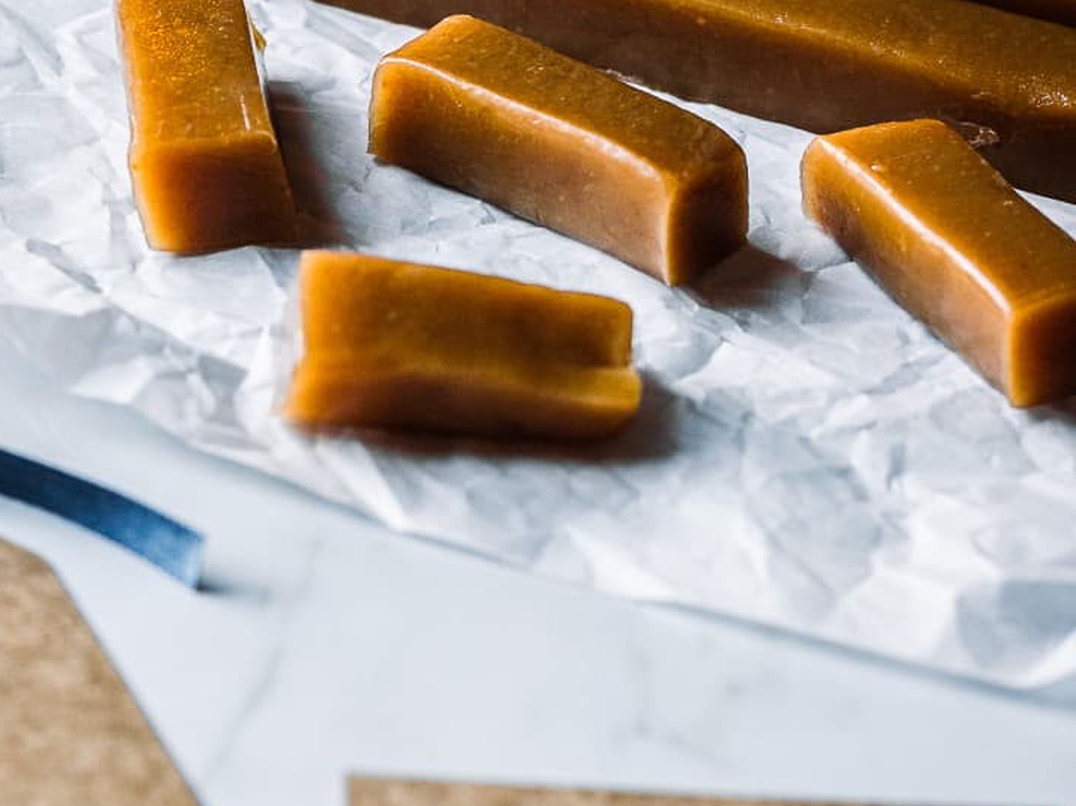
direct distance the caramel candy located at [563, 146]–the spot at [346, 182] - 2.5 centimetres
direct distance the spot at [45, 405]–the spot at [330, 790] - 5.8 centimetres
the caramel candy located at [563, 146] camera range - 40.7 centimetres
